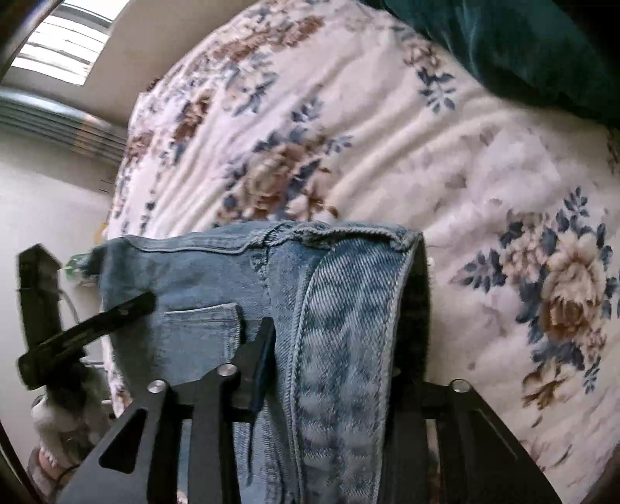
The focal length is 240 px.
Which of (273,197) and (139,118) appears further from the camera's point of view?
(139,118)

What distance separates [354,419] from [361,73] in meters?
0.331

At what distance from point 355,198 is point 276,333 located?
157mm

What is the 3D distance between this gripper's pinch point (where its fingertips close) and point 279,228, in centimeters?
6.3

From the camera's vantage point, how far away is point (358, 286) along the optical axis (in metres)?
0.084

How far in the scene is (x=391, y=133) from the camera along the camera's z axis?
20.2cm

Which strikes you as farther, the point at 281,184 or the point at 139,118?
the point at 139,118

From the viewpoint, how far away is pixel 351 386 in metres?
0.066

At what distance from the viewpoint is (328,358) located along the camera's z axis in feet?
0.241

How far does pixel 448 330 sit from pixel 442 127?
186 mm

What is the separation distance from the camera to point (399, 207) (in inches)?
7.57

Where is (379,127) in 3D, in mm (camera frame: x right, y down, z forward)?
(72, -138, 208)

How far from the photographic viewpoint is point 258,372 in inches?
3.06

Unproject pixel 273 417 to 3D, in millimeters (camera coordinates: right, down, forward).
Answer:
(-14, 64, 84)

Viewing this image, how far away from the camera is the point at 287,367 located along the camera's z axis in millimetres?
80

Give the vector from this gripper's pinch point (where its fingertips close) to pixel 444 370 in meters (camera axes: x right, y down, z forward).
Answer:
(0.110, 0.050, 0.028)

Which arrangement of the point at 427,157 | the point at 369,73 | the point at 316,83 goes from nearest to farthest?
the point at 427,157
the point at 369,73
the point at 316,83

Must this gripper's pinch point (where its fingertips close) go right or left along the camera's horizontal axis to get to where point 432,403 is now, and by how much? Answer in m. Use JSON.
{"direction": "right", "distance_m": 0.040}

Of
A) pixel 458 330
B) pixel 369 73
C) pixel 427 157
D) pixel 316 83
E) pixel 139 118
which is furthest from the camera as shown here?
pixel 139 118

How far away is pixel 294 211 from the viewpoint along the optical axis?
0.245 meters

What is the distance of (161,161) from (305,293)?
523mm

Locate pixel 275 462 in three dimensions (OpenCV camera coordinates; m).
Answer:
(-0.015, 0.091, 0.081)

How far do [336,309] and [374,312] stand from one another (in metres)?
0.014

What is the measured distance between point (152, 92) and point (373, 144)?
1.097 m

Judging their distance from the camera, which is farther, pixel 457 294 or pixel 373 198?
pixel 373 198

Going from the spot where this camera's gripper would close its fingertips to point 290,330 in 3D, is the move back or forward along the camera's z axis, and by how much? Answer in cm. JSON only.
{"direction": "back", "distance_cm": 4.1}

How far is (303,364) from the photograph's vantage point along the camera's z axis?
0.252ft
